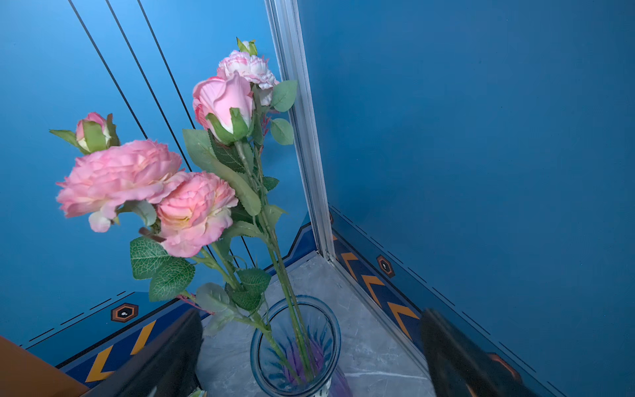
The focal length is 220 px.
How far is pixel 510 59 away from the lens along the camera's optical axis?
0.17 m

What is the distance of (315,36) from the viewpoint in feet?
1.17

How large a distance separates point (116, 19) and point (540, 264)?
0.56 m

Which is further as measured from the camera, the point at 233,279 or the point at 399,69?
the point at 399,69

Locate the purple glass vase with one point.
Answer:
(264, 347)

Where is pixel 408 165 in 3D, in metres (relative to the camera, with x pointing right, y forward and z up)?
(0.130, 0.293, 0.034)

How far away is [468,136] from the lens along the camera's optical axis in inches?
8.41

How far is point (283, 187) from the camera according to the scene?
0.54 meters

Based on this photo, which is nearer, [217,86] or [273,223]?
[217,86]

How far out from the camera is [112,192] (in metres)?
0.13

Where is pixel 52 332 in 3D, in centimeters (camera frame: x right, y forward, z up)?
(-46.5, 40.0, -23.5)

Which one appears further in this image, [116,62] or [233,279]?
[116,62]

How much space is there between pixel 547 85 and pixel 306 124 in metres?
0.36

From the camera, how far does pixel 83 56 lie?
298mm

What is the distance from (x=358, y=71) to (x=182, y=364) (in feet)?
1.08

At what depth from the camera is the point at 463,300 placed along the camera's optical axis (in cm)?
29.9

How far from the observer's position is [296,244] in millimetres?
628

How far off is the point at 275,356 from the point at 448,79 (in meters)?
0.33
